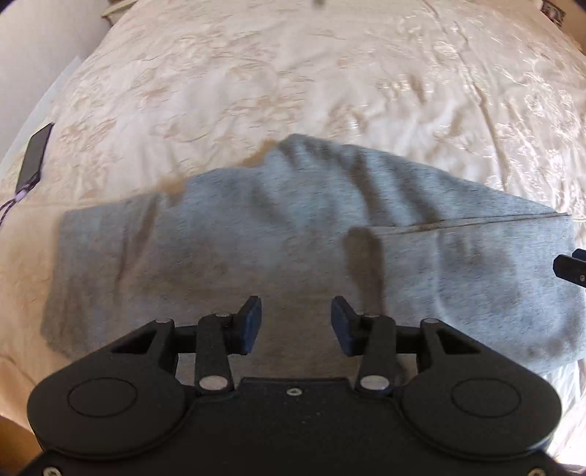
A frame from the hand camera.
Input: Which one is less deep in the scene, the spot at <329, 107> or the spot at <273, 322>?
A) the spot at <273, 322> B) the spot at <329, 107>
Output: A)
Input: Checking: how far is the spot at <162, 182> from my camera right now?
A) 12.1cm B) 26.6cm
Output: B)
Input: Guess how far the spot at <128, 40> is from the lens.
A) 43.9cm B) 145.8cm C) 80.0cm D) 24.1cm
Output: A)
